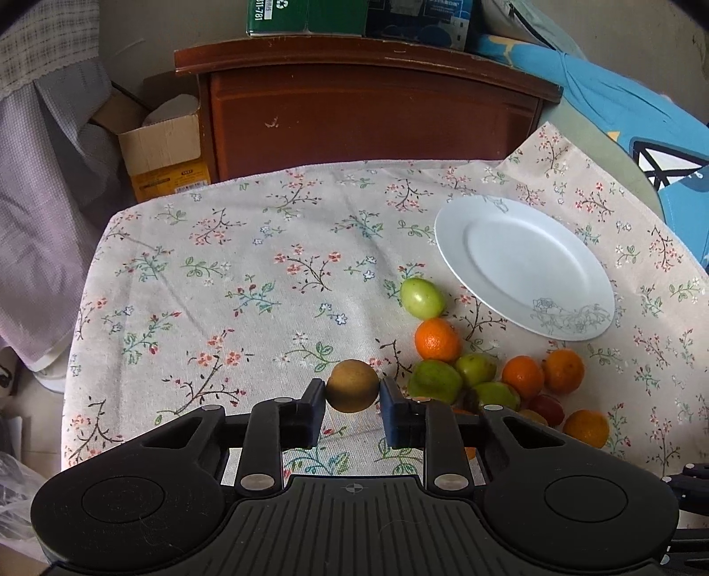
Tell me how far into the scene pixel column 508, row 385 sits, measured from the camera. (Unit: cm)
18.5cm.
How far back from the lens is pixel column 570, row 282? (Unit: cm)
28.5cm.
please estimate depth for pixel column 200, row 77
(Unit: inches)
9.6in.
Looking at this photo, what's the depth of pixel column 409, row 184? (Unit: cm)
35.3cm.
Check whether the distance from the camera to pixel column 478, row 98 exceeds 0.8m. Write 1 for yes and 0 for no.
0
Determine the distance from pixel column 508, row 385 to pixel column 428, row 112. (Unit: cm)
32.5cm.
